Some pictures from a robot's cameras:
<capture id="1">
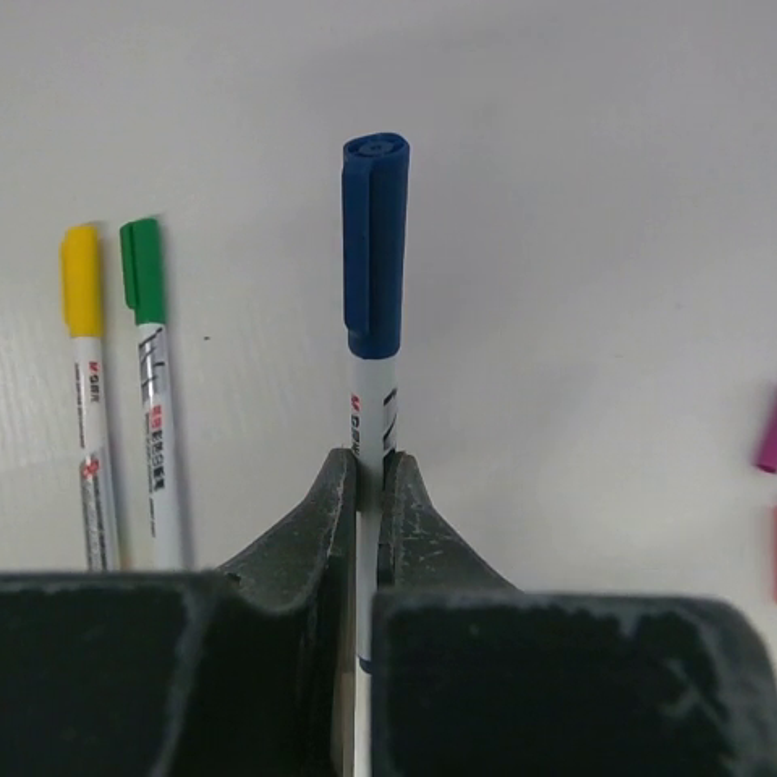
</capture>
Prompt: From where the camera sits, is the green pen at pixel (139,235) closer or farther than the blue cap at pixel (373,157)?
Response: farther

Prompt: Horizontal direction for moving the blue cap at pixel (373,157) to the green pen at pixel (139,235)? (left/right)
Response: left

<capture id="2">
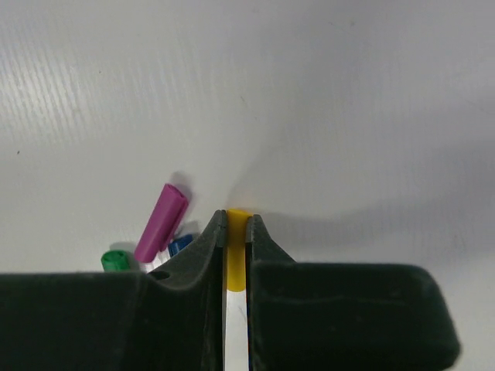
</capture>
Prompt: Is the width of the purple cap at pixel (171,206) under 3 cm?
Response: yes

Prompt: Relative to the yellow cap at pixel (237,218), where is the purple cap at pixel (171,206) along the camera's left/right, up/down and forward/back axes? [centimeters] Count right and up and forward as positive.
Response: [-3.2, 0.6, 0.1]

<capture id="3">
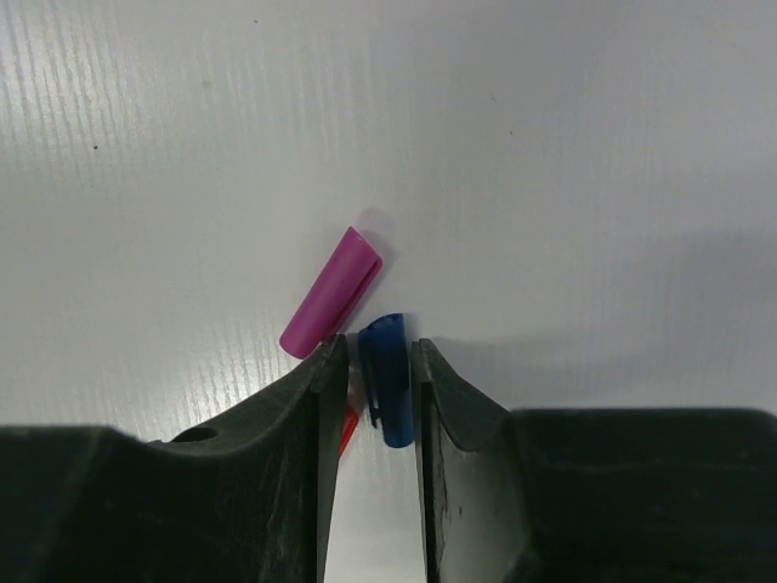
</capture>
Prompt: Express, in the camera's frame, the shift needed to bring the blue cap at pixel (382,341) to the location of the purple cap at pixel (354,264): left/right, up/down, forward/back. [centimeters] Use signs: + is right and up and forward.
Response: [-0.7, 2.3, -0.7]

